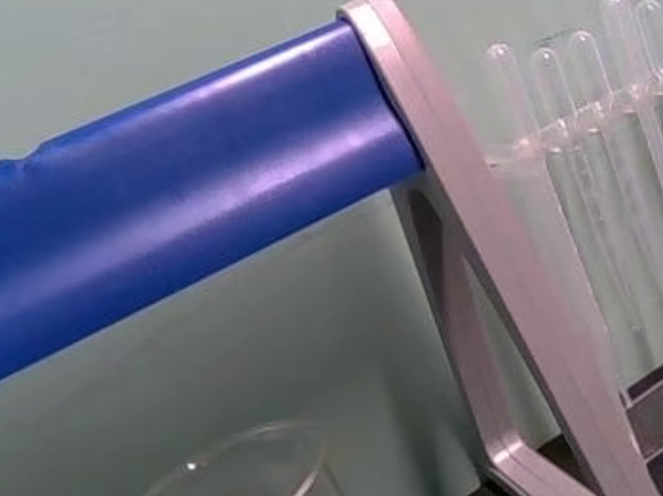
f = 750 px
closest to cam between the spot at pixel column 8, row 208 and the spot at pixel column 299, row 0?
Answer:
the spot at pixel column 8, row 208
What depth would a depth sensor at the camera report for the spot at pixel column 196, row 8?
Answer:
0.419 m
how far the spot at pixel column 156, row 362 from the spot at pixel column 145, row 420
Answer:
0.033 m
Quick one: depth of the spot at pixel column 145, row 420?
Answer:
0.435 m
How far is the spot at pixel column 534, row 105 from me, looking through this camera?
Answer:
0.462 m
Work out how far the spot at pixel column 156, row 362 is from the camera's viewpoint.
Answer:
0.431 m
